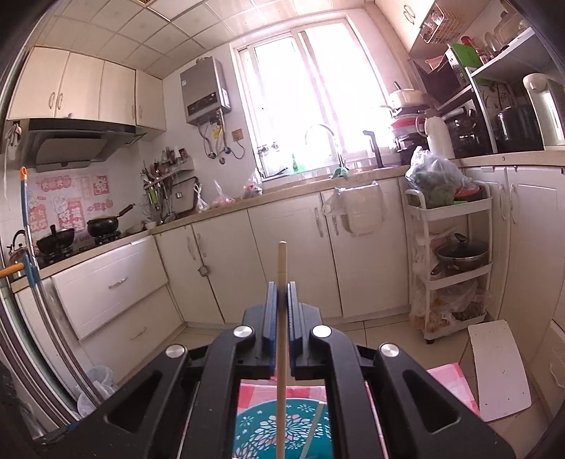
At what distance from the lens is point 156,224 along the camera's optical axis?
1611 mm

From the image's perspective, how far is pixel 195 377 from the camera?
6.3 cm

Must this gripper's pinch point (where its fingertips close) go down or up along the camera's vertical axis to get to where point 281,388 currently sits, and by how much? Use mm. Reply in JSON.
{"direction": "down", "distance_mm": 43}

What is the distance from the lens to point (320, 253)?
102.2cm

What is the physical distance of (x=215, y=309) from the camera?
1272 millimetres

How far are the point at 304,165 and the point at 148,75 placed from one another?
173.8cm

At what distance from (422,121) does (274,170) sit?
3.571 ft

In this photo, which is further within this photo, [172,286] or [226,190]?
[226,190]

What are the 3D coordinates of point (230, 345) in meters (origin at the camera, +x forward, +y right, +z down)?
(0.071, -0.019, 0.040)

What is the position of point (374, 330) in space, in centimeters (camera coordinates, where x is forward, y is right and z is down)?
(98.2, 47.9, 48.9)

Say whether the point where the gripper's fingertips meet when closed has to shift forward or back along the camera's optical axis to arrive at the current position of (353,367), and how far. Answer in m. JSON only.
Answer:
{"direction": "back", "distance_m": 0.071}

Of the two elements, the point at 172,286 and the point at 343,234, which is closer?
the point at 343,234

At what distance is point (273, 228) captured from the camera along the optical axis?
1055 mm

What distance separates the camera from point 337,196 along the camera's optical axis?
87.3 cm

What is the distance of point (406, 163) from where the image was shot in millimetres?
1158

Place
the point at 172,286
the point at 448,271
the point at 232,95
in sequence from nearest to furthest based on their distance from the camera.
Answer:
the point at 448,271 < the point at 172,286 < the point at 232,95

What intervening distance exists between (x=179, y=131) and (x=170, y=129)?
0.13 m

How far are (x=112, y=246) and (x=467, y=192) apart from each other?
1657 mm

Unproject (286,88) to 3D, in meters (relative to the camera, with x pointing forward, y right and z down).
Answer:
(1.427, 0.037, -1.162)

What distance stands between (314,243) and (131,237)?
1048 mm

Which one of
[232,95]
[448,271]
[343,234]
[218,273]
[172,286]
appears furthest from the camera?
[232,95]

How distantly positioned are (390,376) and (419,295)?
3.089 ft

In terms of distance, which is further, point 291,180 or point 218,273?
point 291,180

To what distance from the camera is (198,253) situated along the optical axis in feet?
3.91

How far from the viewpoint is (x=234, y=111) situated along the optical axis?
1467 millimetres

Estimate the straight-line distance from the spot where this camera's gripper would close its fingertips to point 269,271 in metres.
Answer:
1.00

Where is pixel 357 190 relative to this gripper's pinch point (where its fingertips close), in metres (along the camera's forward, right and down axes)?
(0.645, 0.283, -0.211)
